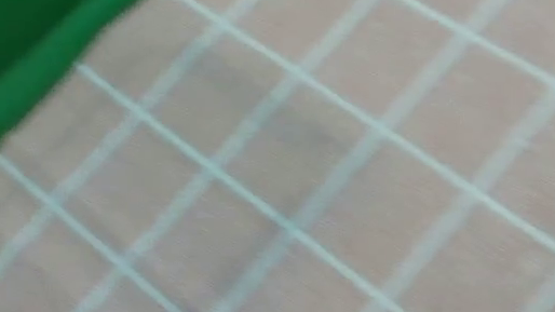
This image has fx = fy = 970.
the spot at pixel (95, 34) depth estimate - 37 cm
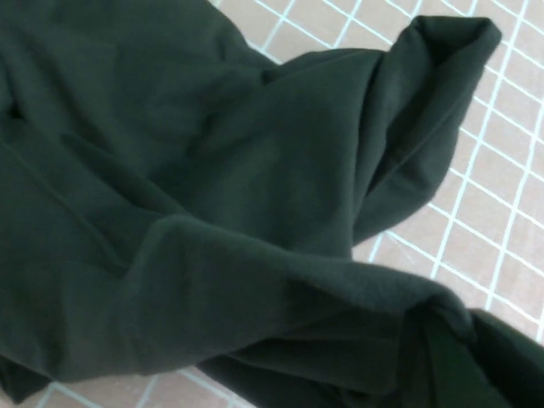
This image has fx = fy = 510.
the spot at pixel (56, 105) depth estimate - 33 cm
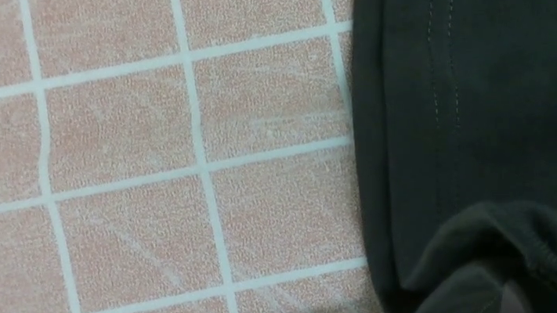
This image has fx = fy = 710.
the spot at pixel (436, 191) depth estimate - 21 cm
